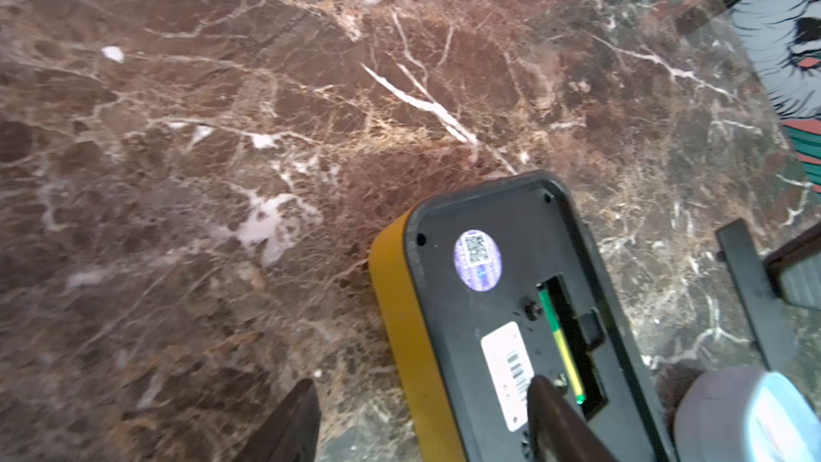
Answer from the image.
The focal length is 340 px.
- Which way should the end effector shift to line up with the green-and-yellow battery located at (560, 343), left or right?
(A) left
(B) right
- B
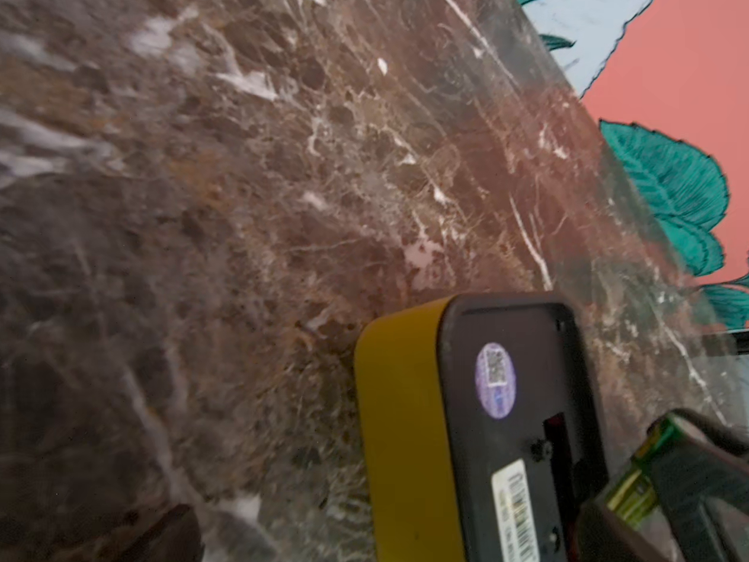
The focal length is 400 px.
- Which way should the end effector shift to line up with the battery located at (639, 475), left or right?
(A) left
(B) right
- B
